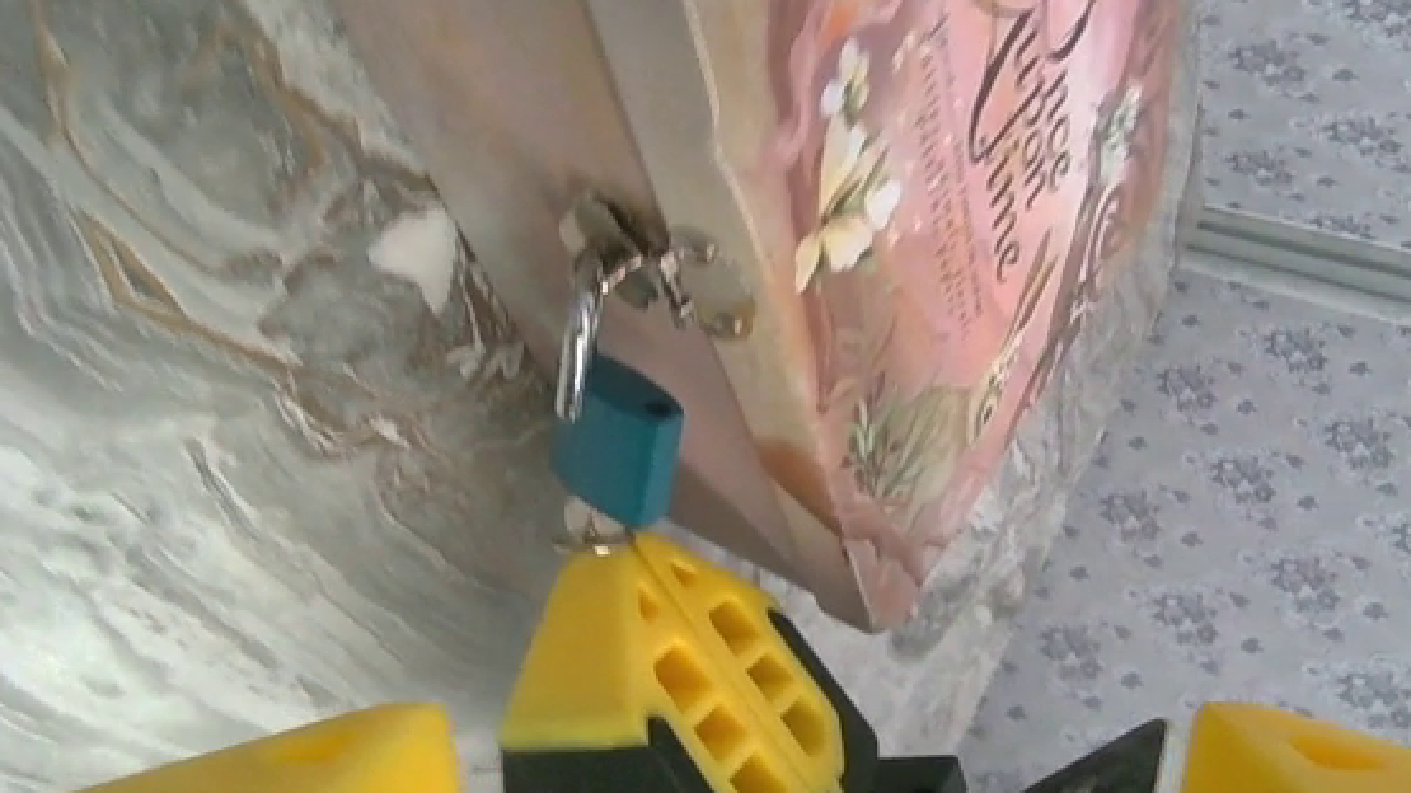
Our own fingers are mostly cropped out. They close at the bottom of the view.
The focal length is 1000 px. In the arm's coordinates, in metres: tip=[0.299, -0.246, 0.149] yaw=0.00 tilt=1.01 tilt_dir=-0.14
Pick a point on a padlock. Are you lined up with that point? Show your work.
Padlock: pixel (616, 446)
Spot straight below the gripper: (100, 371)
Error right in the image ≈ 0.050 m
Error up in the image ≈ -0.022 m
Image right, in the arm's axes = (cos(yaw), sin(yaw)) = (cos(0.00), sin(0.00)) = (1.000, 0.000)
Image up, in the arm's axes = (-sin(yaw), cos(yaw)) = (0.000, 1.000)
Move = error right * image right + error up * image up = 0.050 * (1.000, 0.000) + (-0.022) * (0.000, 1.000) = (0.050, -0.022) m
Goal = tip + move = (0.299, -0.246) + (0.050, -0.022) = (0.349, -0.268) m
Distance to move = sqrt(0.050^2 + (-0.022)^2) = 0.055 m
Lined up (within 0.02 m)? 0.055 >= 0.02, so no
